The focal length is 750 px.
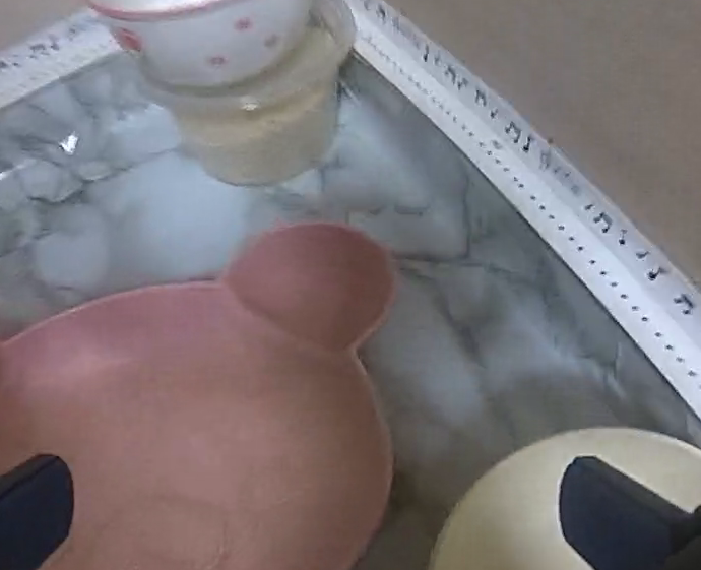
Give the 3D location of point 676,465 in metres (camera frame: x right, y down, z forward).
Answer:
(0.104, 0.057, 0.222)

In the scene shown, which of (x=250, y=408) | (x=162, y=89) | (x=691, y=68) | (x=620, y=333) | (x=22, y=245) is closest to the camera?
(x=691, y=68)

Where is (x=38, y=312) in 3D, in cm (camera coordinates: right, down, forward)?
(-15.6, 1.4, 35.7)

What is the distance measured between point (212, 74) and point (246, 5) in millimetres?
42

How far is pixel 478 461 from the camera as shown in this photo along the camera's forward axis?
0.946ft

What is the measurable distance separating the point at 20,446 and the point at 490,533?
0.659 ft

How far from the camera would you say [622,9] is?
0.210 m

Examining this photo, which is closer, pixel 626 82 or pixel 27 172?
pixel 626 82

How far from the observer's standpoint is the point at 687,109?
204 millimetres

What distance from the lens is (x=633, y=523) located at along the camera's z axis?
0.342ft

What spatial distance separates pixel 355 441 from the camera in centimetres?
27.5

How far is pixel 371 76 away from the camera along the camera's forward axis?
370 mm

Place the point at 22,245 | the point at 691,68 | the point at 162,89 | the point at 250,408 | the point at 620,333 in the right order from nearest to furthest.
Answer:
1. the point at 691,68
2. the point at 620,333
3. the point at 250,408
4. the point at 162,89
5. the point at 22,245

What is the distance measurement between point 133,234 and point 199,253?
0.137 ft

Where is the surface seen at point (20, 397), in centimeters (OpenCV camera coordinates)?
(-14.4, 5.0, 30.9)

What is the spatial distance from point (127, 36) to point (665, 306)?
0.241 m

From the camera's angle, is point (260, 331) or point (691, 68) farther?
point (260, 331)

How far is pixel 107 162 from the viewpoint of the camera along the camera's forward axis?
1.368 feet

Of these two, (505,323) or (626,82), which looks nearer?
(626,82)

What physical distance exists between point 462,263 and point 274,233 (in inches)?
3.47

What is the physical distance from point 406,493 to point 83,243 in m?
0.215

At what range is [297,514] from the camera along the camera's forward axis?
0.902 feet

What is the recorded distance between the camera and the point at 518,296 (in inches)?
12.96
